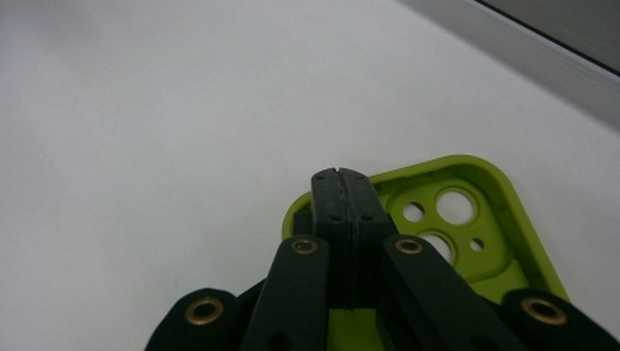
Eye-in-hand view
### Checking: how far is the green phone case at pixel (467, 220) from my camera right now in centimeters? Leave out the unit.
11.2

### Depth estimate for the spot at pixel (487, 63), please. Answer in centimeters. Leave out the unit.
13.4

### How far is the spot at pixel (388, 116) located from the green phone case at pixel (467, 220) in centimeters? Leave out the unit.
5.1

### What is the depth value of the spot at pixel (258, 70) in centimeters? Leave out the unit.
15.4

### Estimate depth: the spot at pixel (475, 242). Answer in centimeters. Leave out the unit.
10.8

### Camera-to-spot at pixel (458, 224) range in centimeters? Leave out the unit.
11.2

### How far into the scene is the spot at pixel (388, 116), counting from the camera in centimeters? Leave out the unit.
13.3

### how far is it the spot at pixel (258, 70) to the spot at pixel (458, 224)
Answer in centimeters. Leave out the unit.
11.1

